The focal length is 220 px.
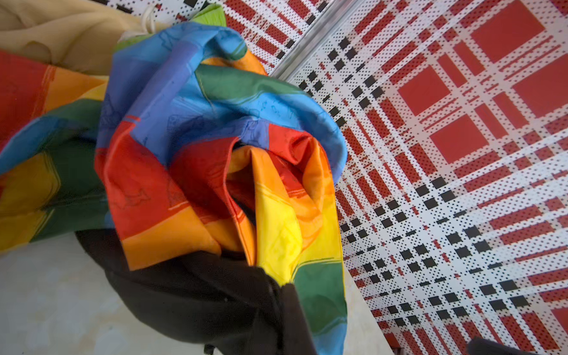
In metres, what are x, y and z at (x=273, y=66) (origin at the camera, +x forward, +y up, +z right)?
(0.585, 0.282, -0.030)

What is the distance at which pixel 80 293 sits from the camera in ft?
0.648

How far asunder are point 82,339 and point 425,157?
590 mm

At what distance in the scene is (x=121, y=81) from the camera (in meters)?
0.119

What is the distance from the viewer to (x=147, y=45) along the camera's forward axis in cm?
12.7

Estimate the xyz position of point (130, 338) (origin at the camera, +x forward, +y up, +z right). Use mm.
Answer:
(209, -145, -149)

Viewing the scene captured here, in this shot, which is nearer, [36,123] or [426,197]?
[36,123]

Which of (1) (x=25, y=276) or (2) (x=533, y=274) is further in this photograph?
(2) (x=533, y=274)

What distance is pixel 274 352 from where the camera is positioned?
6.2 centimetres

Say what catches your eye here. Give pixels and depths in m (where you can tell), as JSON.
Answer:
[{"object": "black cloth", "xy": [199, 297]}, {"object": "tan cloth", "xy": [48, 25], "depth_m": 0.232}]

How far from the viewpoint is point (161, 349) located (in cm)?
22.2

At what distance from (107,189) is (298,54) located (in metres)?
0.569

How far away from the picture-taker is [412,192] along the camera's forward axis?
0.504 meters

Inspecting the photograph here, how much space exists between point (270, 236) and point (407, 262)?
0.527 meters

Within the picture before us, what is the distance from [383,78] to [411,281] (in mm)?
453

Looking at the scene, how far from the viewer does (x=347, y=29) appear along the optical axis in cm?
51.8

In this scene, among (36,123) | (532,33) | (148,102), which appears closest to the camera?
(148,102)

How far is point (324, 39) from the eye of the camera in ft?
1.776
